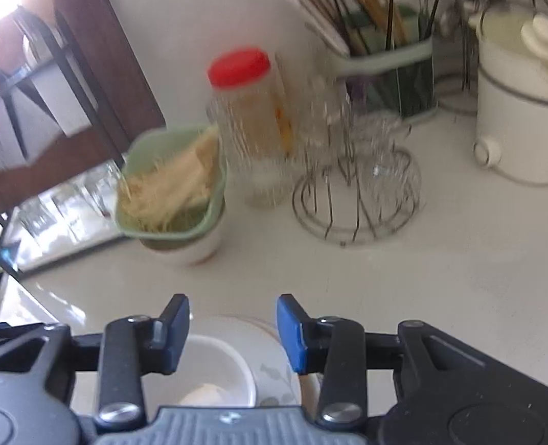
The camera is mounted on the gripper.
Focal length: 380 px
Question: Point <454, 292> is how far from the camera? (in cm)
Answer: 36.8 cm

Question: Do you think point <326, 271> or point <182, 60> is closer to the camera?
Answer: point <326, 271>

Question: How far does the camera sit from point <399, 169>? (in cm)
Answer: 38.5 cm

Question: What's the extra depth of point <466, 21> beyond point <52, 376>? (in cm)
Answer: 39.0 cm

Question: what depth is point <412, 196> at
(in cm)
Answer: 47.0 cm

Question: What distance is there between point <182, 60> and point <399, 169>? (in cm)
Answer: 36.3 cm

